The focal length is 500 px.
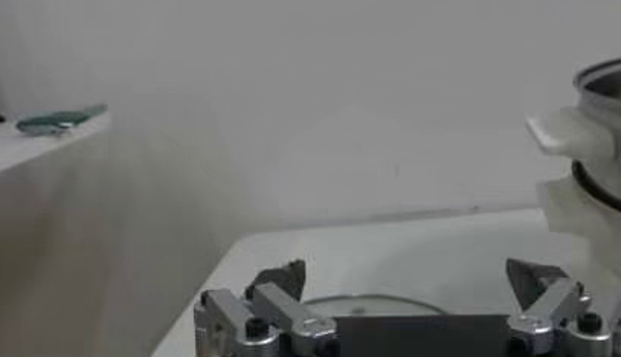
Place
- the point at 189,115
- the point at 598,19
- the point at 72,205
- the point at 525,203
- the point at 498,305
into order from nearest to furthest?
the point at 498,305 < the point at 598,19 < the point at 525,203 < the point at 189,115 < the point at 72,205

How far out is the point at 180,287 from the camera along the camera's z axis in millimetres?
827

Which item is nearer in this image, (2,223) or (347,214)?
(347,214)

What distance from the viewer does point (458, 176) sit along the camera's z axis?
0.68m

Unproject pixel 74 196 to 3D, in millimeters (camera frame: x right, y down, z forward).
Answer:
(-349, 25, 806)

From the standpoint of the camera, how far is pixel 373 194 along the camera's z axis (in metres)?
0.71

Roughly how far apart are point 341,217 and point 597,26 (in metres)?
0.43

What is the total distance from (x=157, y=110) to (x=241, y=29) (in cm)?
17.0

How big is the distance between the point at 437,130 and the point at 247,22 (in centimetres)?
28.9

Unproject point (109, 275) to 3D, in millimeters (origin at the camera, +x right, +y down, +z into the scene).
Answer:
(-310, 150, 843)

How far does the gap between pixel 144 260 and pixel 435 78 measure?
52.1cm

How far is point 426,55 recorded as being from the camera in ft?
2.07

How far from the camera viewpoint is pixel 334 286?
0.57 metres

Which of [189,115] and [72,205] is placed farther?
[72,205]

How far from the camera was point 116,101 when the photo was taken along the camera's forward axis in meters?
0.74

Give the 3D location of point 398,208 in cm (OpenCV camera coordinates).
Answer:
(12.7, 4.2, 70.9)

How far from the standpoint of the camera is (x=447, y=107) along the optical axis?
648mm

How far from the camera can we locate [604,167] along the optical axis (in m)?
0.31

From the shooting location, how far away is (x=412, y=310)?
1.622ft

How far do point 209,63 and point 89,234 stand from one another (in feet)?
1.11

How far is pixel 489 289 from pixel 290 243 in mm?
281

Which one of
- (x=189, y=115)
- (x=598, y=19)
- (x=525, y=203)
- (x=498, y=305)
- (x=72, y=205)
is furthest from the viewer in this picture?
(x=72, y=205)
